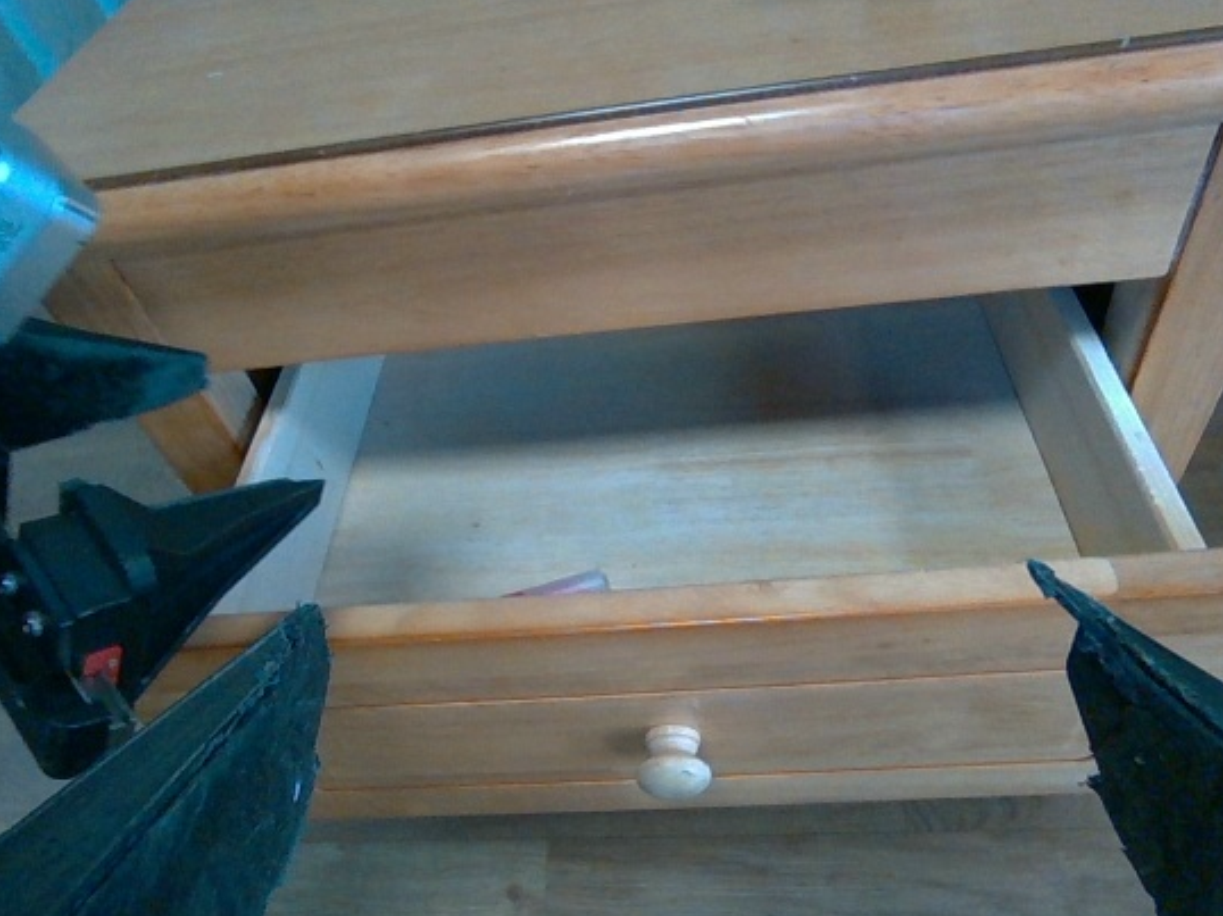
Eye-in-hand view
The span of the round knob from edge to edge is 2.0 centimetres.
Between the round knob and the drawer at (814,496), the one lying at greater depth is the drawer.
